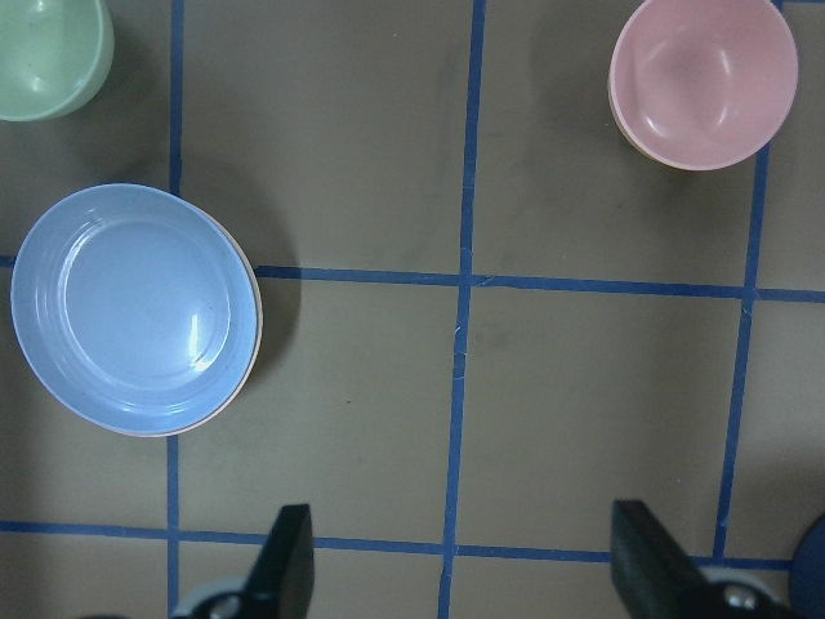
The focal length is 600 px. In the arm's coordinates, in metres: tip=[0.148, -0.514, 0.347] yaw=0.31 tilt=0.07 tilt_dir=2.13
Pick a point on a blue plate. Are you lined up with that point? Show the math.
Blue plate: at (135, 297)
Spot straight below the gripper: (437, 356)
Error right in the picture ~ -0.252 m
Error up in the picture ~ 0.059 m
Picture right, in the arm's axes = (cos(yaw), sin(yaw)) = (cos(0.31), sin(0.31)) = (0.952, 0.305)
Picture up, in the arm's axes = (-sin(yaw), cos(yaw)) = (-0.305, 0.952)
Move = error right * picture right + error up * picture up = -0.252 * (0.952, 0.305) + 0.059 * (-0.305, 0.952) = (-0.258, -0.021) m
Goal = tip + move = (0.148, -0.514) + (-0.258, -0.021) = (-0.110, -0.535) m
Distance to move = sqrt((-0.258)**2 + (-0.021)**2) = 0.259 m
Lined up (within 0.02 m)? 0.259 >= 0.02, so no
